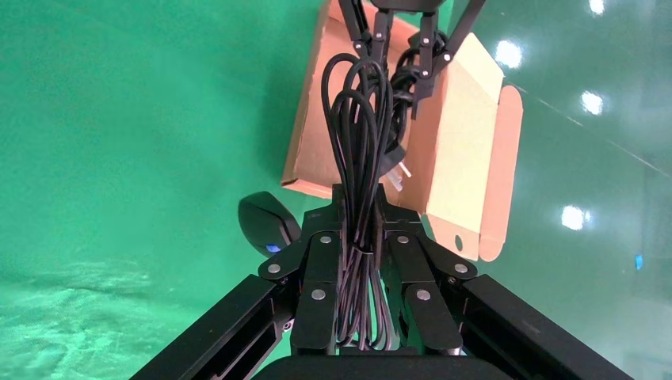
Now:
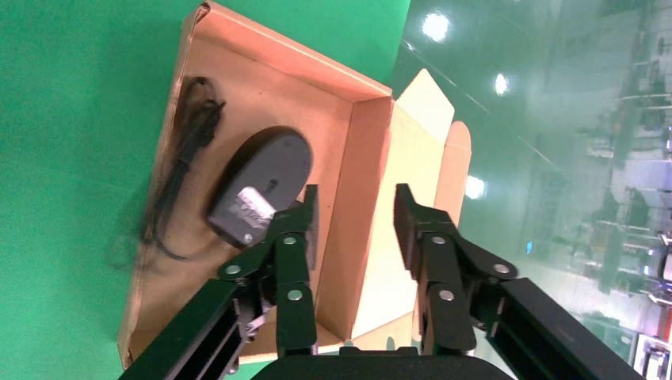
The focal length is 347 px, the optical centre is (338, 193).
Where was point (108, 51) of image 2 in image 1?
[282, 26]
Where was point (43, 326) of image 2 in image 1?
[251, 165]
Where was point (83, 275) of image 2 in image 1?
[268, 141]
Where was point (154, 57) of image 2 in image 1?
[303, 29]
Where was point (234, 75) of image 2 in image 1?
[344, 40]
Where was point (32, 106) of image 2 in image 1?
[251, 52]
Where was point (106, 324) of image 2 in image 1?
[278, 172]
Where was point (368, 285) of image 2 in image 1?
[437, 190]
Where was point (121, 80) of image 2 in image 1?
[288, 41]
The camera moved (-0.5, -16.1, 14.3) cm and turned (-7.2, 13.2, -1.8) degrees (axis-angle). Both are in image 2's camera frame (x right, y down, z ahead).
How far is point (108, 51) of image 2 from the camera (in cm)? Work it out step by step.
In image 1: (282, 26)
Lens distortion: small
Without the rotation = (282, 26) rotated by (7.2, -13.2, 1.8) degrees = (194, -49)
Shift in y = -49 − 51 = -100 px
Pixels from centre = -49 − 193 = -242 px
Depth = (focal length × move down − pixels from centre × move ahead) ÷ shift = (347 × (-16.1) − (-242) × 14.3) ÷ (-100) = (-5586.7 − (-3460.6)) ÷ (-100) = -2126.1 ÷ (-100) = 21.3 cm
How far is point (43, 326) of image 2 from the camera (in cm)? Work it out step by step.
In image 1: (251, 165)
Lens distortion: small
Without the rotation = (251, 165) rotated by (7.2, -13.2, 1.8) degrees = (158, 111)
Shift in y = 111 − 326 = -215 px
Pixels from centre = 111 − 193 = -82 px
Depth = (focal length × move down − pixels from centre × move ahead) ÷ shift = (347 × (-16.1) − (-82) × 14.3) ÷ (-215) = (-5586.7 − (-1172.6)) ÷ (-215) = -4414.1 ÷ (-215) = 20.5 cm
